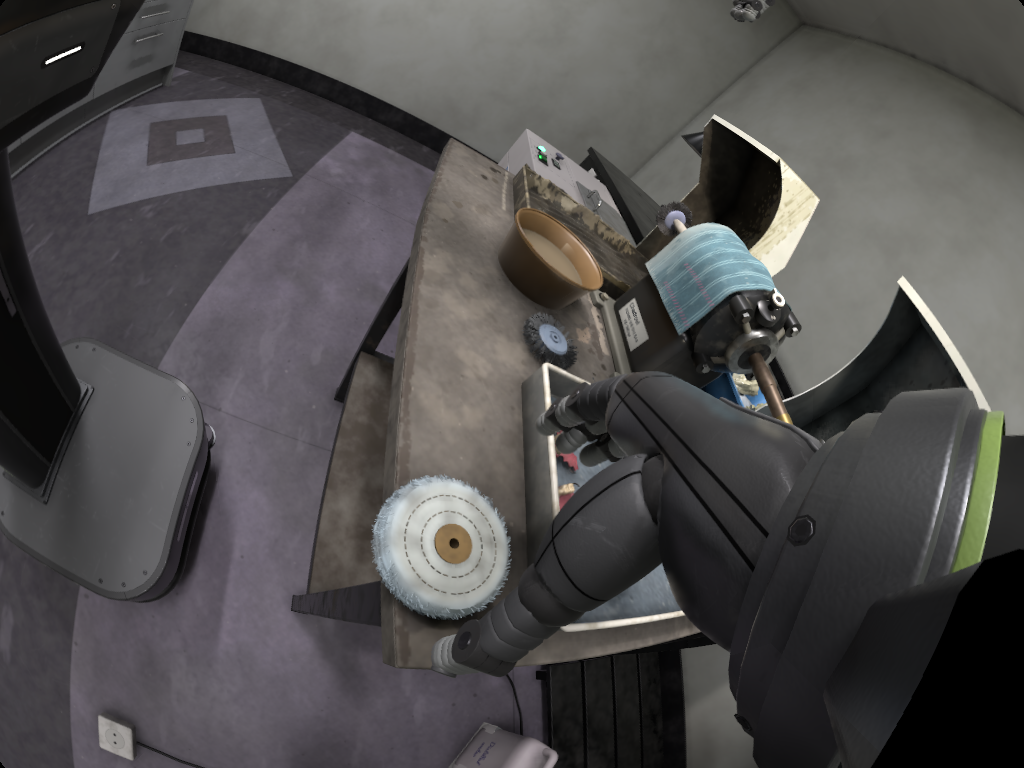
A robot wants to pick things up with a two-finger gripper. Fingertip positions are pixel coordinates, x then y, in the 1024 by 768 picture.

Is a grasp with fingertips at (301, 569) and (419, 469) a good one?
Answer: No

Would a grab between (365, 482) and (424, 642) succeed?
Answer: No

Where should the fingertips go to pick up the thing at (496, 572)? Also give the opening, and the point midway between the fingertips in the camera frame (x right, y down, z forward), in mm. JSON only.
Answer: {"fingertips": [[411, 473], [468, 621]], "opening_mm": 90, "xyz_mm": [-40, 90, 195]}

